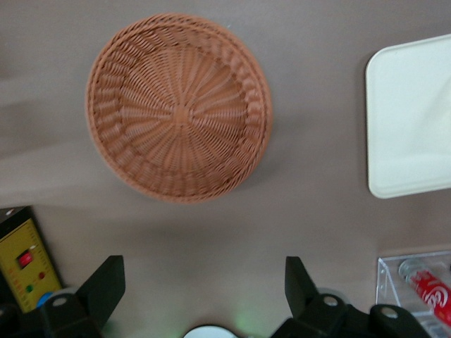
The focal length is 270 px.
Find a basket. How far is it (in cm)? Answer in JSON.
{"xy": [179, 110], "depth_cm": 46.4}
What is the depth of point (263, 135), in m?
0.429
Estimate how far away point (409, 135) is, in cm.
48.2
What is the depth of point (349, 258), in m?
0.574
